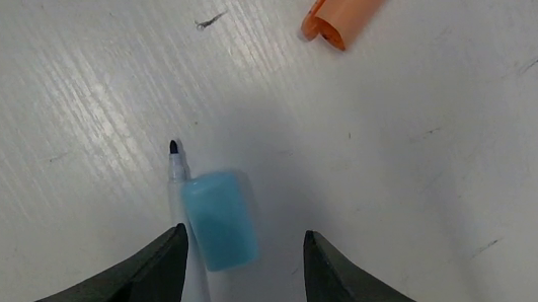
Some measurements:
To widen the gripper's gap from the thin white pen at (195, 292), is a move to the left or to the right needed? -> right
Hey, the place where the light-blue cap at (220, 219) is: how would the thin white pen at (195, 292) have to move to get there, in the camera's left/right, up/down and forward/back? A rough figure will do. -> 14 millimetres to the right, 36 millimetres up and 23 millimetres back
